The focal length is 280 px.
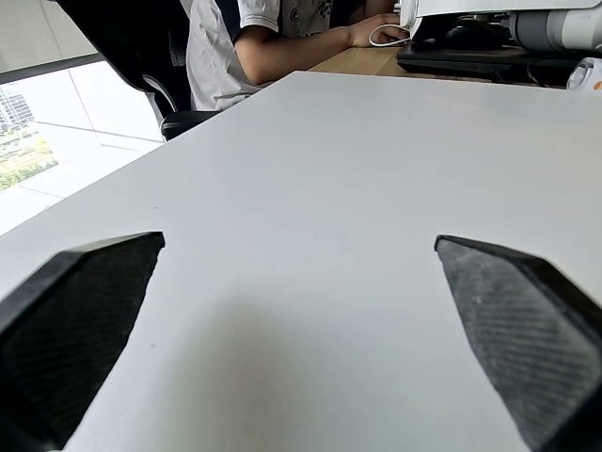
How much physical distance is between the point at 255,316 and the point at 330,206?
3.24 inches

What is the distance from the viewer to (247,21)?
2.032 feet

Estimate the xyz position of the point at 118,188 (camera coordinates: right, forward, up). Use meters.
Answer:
(-0.123, 0.194, 0.031)

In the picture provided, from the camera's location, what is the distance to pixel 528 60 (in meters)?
0.363

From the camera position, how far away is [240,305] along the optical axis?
0.117m

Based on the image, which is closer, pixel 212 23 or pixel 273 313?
pixel 273 313

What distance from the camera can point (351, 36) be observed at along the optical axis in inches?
24.30

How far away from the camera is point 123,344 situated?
76 mm

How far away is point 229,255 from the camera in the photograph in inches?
5.49

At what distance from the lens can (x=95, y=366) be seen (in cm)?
6.6

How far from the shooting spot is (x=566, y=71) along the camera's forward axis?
35.1 centimetres

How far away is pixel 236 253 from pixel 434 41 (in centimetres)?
56.2

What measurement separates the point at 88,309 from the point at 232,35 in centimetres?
78.3

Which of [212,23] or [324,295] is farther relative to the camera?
[212,23]

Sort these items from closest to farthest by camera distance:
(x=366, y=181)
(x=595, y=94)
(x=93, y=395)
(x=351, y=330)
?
1. (x=93, y=395)
2. (x=351, y=330)
3. (x=366, y=181)
4. (x=595, y=94)

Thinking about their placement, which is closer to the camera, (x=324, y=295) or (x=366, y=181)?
(x=324, y=295)

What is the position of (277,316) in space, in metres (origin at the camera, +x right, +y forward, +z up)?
(-0.009, 0.113, -0.032)

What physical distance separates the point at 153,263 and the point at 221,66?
82.8 centimetres

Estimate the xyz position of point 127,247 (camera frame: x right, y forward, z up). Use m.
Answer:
(-0.047, 0.079, -0.003)

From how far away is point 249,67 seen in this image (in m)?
0.679

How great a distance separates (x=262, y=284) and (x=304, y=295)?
0.76 inches

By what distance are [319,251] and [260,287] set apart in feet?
0.114

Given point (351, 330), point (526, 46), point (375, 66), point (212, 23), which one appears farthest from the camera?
point (212, 23)
